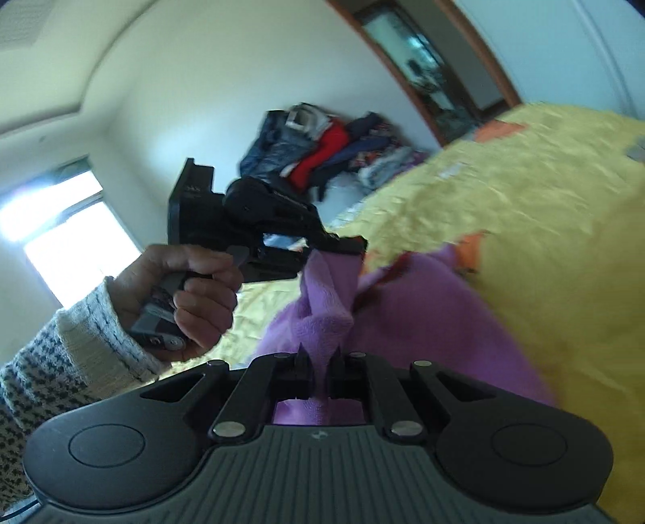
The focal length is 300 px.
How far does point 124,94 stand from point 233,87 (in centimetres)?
138.3

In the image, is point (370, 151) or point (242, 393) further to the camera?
point (370, 151)

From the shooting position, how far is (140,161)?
2791mm

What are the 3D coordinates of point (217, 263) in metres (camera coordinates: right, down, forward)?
(-0.074, -0.006, 0.211)

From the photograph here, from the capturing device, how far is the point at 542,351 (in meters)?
0.13

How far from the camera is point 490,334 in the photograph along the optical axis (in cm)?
16.4

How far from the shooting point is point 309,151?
1.88 m

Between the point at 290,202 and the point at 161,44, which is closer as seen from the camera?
the point at 290,202

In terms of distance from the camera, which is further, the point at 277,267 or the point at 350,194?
the point at 350,194

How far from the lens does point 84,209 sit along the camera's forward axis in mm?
2225

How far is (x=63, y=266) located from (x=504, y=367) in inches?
112.84

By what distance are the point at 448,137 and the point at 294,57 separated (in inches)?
56.01

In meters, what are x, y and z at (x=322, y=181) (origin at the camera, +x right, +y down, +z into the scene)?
(0.016, -0.624, 2.054)

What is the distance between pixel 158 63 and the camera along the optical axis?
215.9cm

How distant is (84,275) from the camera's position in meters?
2.02

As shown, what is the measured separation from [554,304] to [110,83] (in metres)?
3.47

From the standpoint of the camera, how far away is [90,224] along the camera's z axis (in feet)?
7.33
